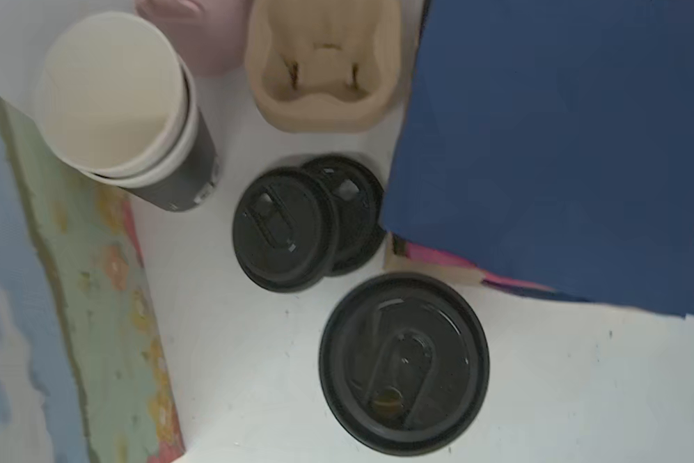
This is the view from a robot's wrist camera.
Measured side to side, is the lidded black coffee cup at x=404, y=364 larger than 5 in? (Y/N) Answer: N
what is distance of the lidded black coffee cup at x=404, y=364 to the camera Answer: 9.2 in
